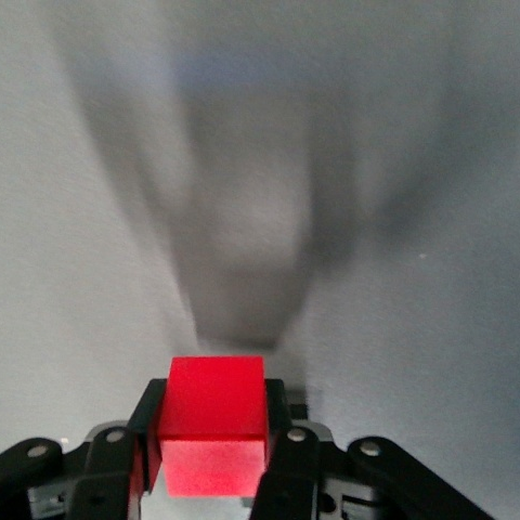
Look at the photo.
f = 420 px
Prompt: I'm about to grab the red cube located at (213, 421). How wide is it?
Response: about 3.4 centimeters

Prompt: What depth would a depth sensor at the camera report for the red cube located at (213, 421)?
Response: about 13.2 centimeters

